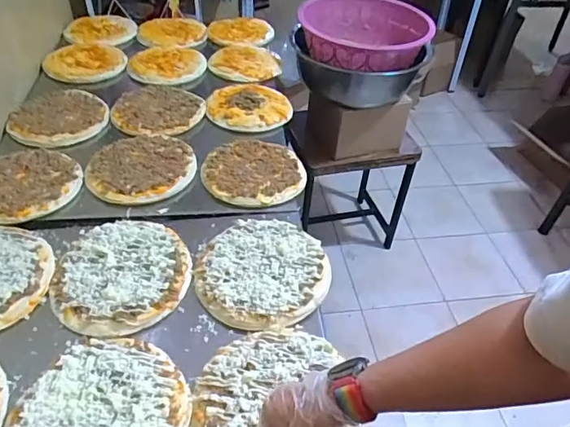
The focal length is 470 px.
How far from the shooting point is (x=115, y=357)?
603mm

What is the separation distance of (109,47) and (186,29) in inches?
9.63

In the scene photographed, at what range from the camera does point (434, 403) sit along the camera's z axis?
1.367ft

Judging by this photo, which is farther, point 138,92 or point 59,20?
point 59,20

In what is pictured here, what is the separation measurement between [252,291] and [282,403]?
24.4 cm

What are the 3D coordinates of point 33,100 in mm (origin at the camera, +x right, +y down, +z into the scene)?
(-586, -264, 1095)

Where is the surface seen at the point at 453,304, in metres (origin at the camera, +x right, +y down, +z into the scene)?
(0.606, 0.326, 1.683)

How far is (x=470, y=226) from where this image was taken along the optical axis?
79.46 inches

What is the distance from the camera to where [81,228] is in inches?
31.59

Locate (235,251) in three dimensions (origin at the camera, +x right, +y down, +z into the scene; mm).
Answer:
(-79, 60, 747)

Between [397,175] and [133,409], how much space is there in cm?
171.6

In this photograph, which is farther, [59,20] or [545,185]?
[545,185]

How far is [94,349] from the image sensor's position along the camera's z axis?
613 mm

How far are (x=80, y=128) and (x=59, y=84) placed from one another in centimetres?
20.8

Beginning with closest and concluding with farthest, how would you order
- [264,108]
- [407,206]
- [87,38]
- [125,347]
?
1. [125,347]
2. [264,108]
3. [87,38]
4. [407,206]

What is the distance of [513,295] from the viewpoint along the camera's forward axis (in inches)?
68.55

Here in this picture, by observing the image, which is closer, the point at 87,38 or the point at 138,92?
the point at 138,92

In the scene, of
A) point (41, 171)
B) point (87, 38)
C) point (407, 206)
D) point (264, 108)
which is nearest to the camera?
point (41, 171)

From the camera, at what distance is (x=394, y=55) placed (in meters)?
1.25

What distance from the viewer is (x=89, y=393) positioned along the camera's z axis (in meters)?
0.57

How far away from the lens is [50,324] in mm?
673

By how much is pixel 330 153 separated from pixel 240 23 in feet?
1.71

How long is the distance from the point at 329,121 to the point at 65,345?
98.4cm
